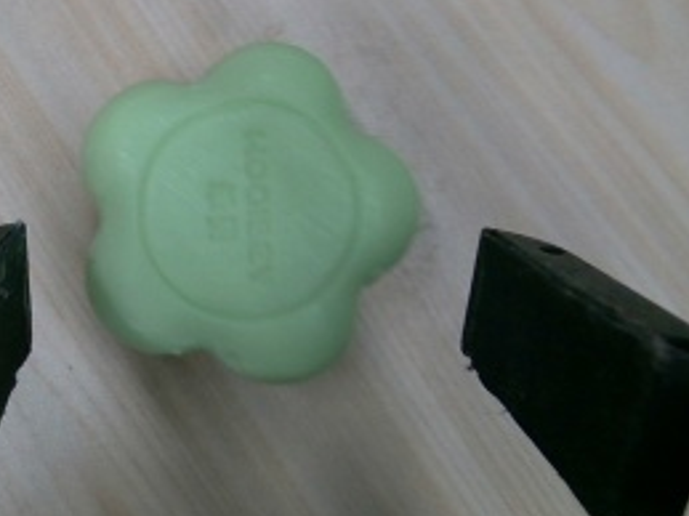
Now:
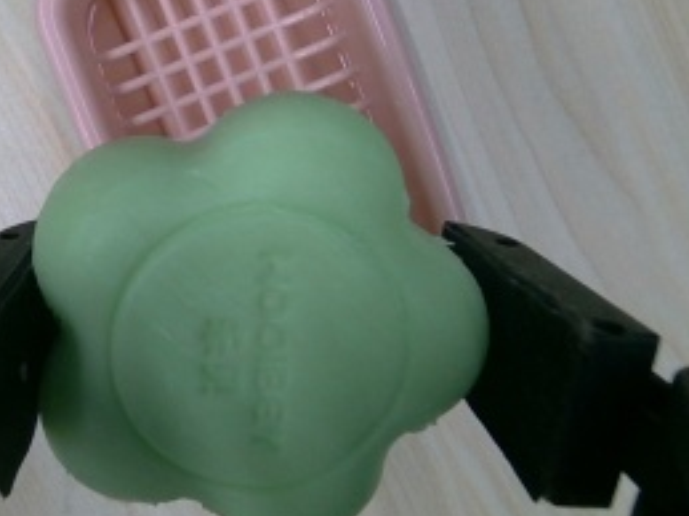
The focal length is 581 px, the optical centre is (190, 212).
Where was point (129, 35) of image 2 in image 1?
out of view
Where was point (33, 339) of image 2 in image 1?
on the gripper
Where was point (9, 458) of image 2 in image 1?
on the gripper
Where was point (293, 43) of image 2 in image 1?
out of view
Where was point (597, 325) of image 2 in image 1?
on the gripper
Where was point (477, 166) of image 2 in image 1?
out of view
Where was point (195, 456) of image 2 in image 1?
moved
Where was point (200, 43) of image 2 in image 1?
out of view
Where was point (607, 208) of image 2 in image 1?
out of view
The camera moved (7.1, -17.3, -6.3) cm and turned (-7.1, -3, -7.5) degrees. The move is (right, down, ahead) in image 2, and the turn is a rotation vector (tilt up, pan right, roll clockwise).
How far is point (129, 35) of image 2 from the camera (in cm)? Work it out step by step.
In image 1: out of view, so can't triangulate
Estimated depth ≈ 16.1 cm
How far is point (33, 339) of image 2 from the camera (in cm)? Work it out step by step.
In image 1: it moves with the camera, so can't triangulate
Estimated depth ≈ 7.8 cm
